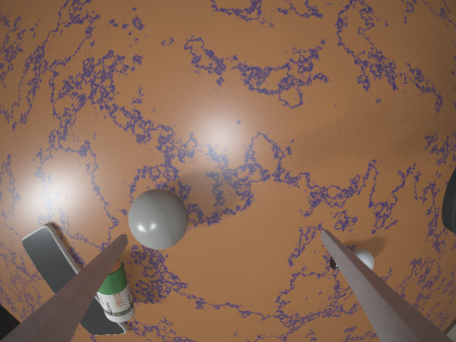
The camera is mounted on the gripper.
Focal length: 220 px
remaining end effector advance to the battery at x=117, y=295 - 1.6 inches.
claw alignment to the phone at x=61, y=271 - 7.1 inches left, then 3.8 inches down.
the ball at x=158, y=219 left/right of gripper - Left.
fingertip advance needed to reach the ball at x=158, y=219 - 1.2 inches.
